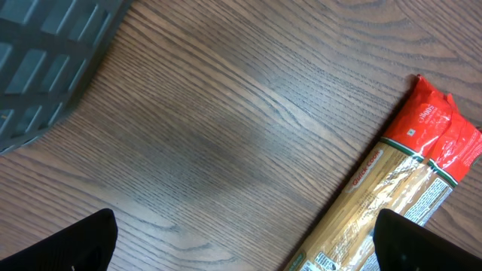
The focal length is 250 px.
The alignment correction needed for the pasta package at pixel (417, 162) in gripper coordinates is 158 mm right and 45 mm down.
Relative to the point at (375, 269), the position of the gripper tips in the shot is higher.
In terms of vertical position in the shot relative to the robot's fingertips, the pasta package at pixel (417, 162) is further up.
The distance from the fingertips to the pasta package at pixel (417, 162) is 201 mm.
